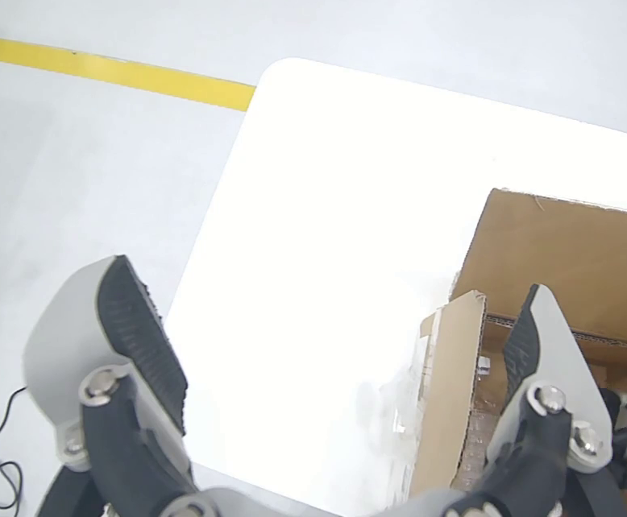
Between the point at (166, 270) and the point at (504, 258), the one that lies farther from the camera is the point at (166, 270).
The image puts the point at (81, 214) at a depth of 59.8 cm.
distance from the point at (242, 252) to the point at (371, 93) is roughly 30.4 cm
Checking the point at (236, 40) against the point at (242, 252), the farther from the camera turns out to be the point at (236, 40).
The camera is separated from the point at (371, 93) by 57.9 cm.
